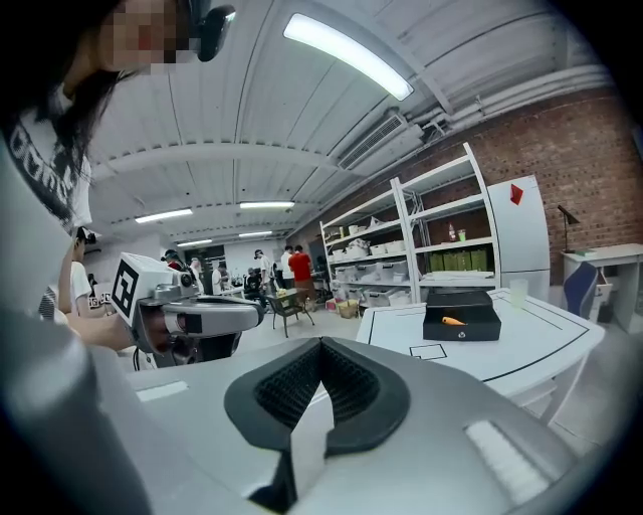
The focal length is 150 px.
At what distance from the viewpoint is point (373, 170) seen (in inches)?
99.39

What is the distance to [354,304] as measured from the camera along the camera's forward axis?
268.2 cm

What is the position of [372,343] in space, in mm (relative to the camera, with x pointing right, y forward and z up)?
(174, 465, -283)

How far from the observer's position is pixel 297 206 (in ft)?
14.479

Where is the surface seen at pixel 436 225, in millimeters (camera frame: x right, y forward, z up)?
(1754, 1956, 521)

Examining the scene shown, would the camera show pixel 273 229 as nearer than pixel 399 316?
No

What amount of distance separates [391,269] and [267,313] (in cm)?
303.2

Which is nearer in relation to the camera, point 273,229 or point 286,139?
point 286,139

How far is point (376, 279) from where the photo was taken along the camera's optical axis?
2345 millimetres

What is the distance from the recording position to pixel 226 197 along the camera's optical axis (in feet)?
9.925

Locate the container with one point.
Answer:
(461, 315)

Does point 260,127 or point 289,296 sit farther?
point 289,296

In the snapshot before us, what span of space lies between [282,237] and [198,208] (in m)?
3.196

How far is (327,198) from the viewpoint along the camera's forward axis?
4.206 metres

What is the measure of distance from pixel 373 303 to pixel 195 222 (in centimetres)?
511.6

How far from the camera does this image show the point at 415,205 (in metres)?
2.124

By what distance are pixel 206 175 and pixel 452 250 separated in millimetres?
3969

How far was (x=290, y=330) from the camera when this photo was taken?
97.67 inches
